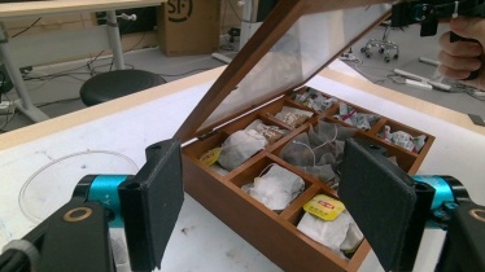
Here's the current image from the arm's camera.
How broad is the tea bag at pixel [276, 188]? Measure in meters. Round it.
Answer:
~0.04m.
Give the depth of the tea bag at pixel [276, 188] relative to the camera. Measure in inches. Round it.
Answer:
~10in.
